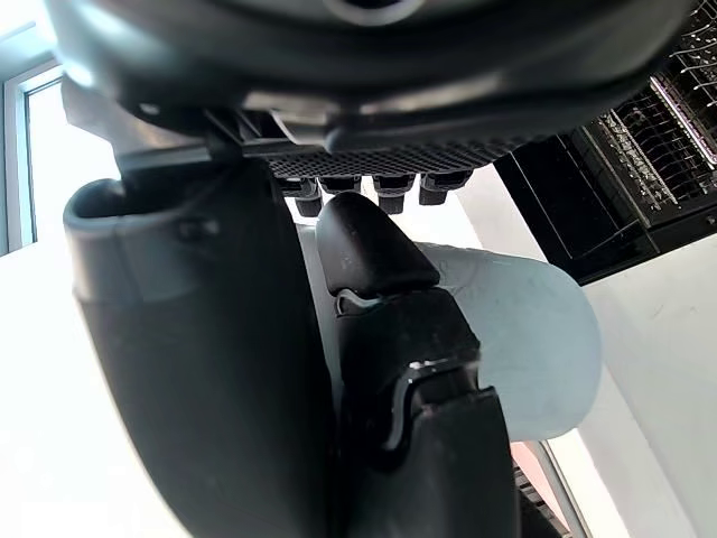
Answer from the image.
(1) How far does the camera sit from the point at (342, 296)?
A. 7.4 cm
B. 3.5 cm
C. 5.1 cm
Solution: A. 7.4 cm
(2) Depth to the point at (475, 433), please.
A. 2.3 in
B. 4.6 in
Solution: A. 2.3 in
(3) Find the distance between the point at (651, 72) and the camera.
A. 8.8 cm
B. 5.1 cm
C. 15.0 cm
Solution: B. 5.1 cm
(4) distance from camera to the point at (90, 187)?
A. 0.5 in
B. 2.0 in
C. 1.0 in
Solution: B. 2.0 in
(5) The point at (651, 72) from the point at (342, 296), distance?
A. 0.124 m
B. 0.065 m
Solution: B. 0.065 m
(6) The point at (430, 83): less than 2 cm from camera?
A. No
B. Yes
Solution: A. No
